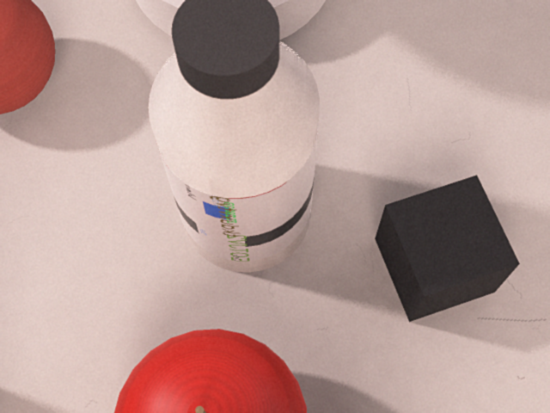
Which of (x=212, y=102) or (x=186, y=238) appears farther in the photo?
(x=186, y=238)

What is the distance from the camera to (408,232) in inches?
11.95

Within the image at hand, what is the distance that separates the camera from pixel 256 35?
0.222 m

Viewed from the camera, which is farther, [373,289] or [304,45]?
[304,45]

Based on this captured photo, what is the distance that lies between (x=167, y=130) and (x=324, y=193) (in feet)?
0.382

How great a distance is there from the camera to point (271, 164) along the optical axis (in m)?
0.250

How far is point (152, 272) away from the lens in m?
0.339

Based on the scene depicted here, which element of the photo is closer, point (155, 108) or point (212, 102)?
point (212, 102)

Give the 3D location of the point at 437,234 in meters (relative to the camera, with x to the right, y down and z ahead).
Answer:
(0.061, 0.010, 0.303)

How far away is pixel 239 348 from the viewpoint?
10.72 inches

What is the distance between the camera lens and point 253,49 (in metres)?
0.220

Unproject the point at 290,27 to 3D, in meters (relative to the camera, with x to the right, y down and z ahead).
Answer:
(0.007, -0.083, 0.372)

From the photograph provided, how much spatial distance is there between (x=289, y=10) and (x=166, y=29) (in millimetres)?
59

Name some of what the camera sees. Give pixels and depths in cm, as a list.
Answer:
- bottle (237, 132): 24.0 cm

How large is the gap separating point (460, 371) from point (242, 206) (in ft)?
0.389

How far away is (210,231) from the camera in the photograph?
29.9cm

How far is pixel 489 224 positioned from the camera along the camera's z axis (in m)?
0.304

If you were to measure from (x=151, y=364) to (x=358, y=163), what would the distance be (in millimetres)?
137
